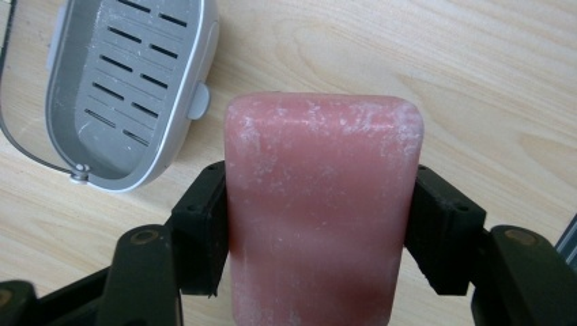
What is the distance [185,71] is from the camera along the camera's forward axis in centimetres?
13.7

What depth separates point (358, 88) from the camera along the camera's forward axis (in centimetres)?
18.9

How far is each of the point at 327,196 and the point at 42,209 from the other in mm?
248

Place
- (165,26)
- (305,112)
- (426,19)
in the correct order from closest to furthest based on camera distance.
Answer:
(305,112) → (165,26) → (426,19)

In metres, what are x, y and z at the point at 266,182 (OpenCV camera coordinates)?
(-0.005, 0.005, 0.067)

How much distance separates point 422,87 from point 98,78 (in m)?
0.196

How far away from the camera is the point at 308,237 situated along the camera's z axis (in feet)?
0.226

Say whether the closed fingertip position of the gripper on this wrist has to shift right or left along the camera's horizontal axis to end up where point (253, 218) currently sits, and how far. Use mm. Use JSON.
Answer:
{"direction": "left", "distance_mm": 17}

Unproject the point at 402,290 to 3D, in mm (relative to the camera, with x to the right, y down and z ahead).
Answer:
(82, 91, 211)

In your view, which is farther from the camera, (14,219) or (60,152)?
(14,219)

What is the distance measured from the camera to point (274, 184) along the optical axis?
0.067 metres

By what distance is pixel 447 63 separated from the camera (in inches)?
7.20

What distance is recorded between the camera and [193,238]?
6.6 cm

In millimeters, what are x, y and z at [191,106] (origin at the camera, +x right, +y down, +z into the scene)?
(-50, -29, 152)

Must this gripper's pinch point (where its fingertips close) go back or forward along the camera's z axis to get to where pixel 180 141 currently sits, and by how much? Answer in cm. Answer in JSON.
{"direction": "forward", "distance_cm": 4.9}

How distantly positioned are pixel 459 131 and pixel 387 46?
7.1cm

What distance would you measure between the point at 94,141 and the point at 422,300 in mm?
242

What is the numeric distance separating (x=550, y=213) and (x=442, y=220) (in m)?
0.189

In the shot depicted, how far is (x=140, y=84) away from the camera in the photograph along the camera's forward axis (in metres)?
0.162

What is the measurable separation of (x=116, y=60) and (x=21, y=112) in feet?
0.331

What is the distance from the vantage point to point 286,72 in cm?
19.0

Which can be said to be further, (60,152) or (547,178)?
(547,178)

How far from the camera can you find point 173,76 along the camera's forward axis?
13.9 cm

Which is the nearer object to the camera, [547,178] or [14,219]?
[547,178]

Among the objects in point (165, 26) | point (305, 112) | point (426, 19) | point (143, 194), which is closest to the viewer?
point (305, 112)

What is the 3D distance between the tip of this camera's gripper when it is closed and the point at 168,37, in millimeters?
110

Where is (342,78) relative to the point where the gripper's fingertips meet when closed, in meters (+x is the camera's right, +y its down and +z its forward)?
(0.026, -0.061, 0.076)
